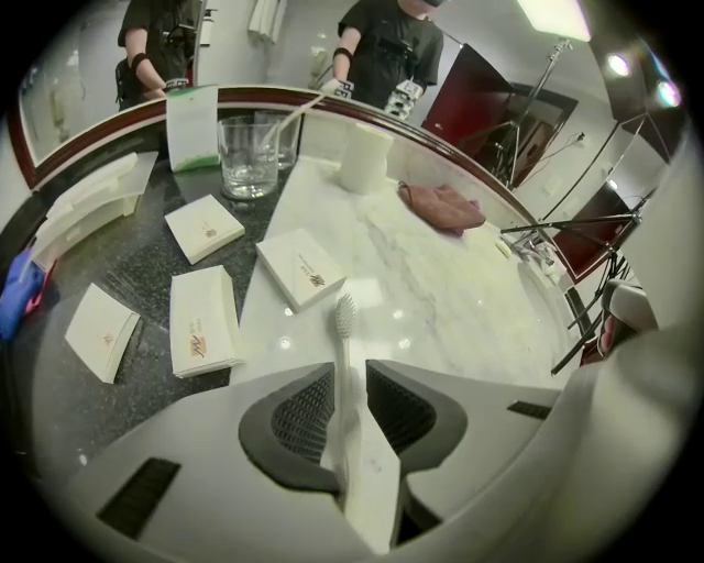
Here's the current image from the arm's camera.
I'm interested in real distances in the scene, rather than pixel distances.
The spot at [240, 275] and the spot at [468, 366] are 246 mm apart.
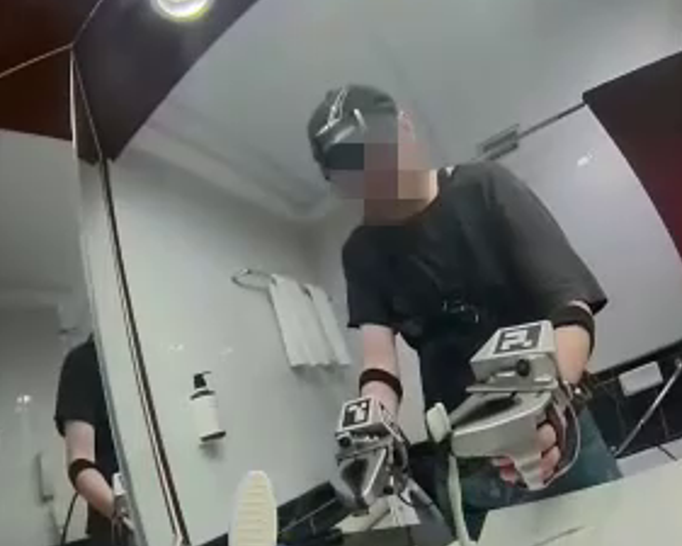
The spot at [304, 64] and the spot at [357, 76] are 227 mm apart.
